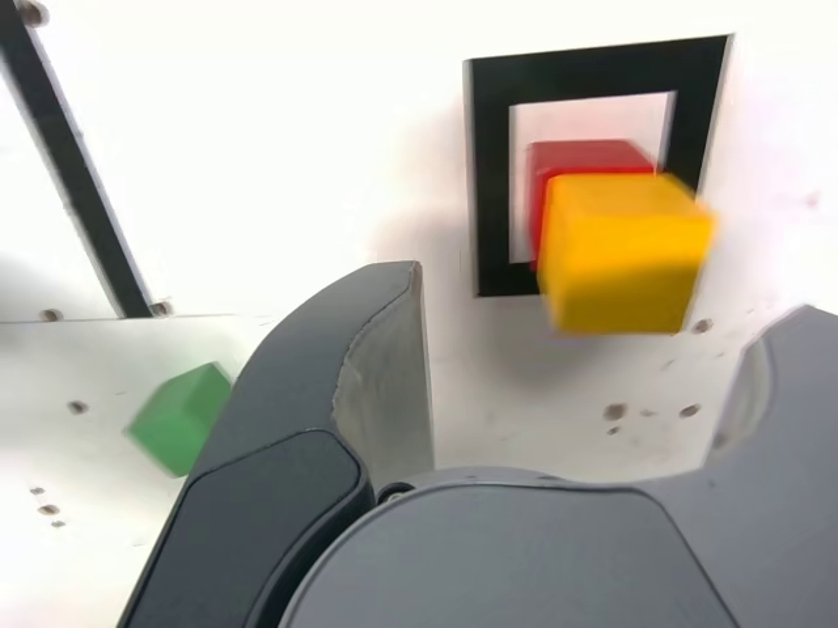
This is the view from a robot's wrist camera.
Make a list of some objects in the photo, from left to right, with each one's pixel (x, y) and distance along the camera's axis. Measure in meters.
green cube: [173, 427]; 0.256 m
red cube: [546, 160]; 0.189 m
yellow cube: [622, 253]; 0.146 m

